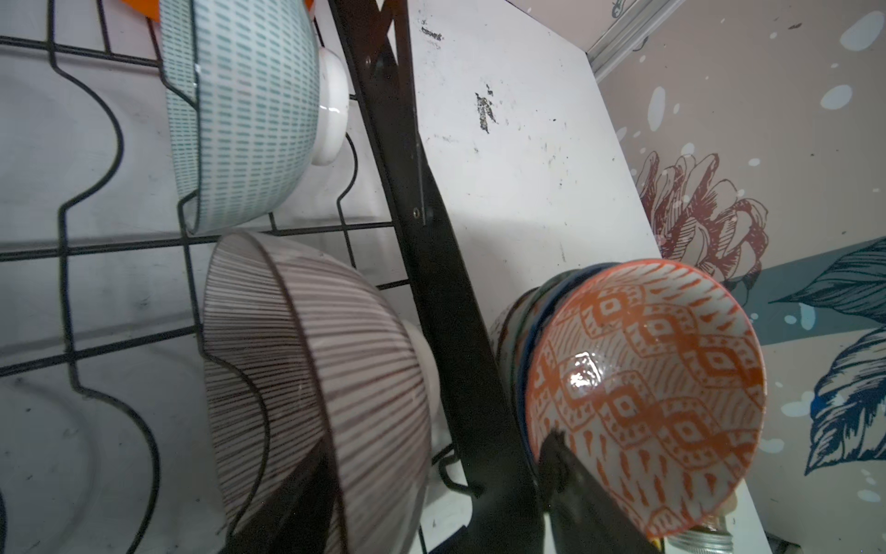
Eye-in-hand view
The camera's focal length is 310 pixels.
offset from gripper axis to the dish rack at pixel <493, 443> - Right 2.6 cm, down 4.7 cm
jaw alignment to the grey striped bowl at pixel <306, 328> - Left 2.6 cm, up 5.0 cm
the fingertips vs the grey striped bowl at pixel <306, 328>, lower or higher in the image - Lower
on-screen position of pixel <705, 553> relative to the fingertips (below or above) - Below
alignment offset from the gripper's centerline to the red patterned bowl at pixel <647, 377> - Right 12.3 cm, down 4.6 cm
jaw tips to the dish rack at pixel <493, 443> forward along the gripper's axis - 3.6 cm
